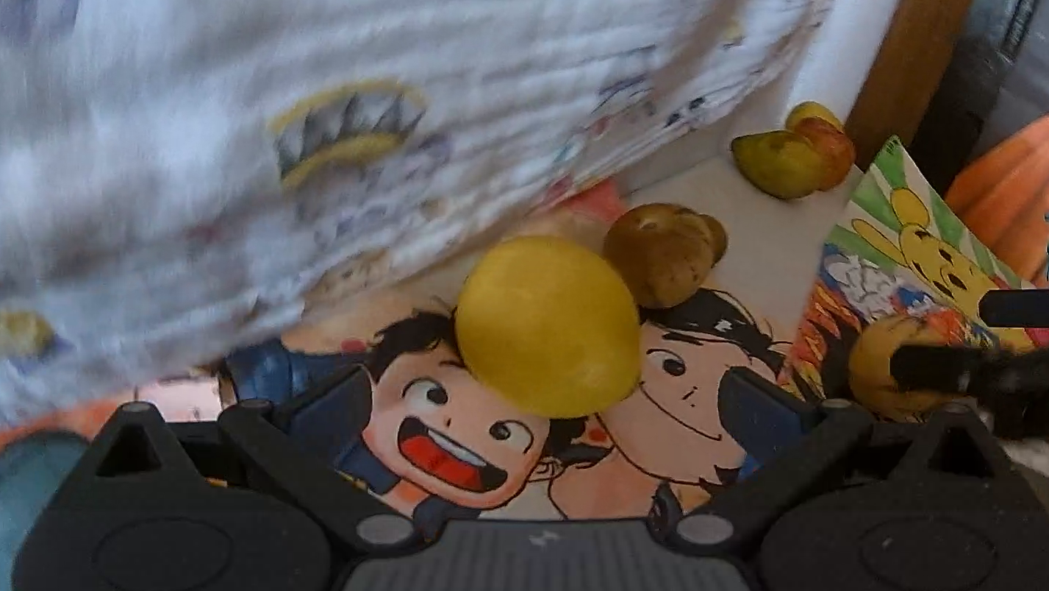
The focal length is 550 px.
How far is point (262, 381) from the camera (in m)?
0.14
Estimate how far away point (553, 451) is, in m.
0.16
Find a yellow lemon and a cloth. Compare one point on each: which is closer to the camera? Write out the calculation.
Yellow lemon: pixel (546, 320), depth ~ 15.1 cm
Cloth: pixel (297, 8), depth ~ 7.7 cm
Depths: 7.7 < 15.1
Closer to the camera: cloth
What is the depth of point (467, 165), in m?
0.14
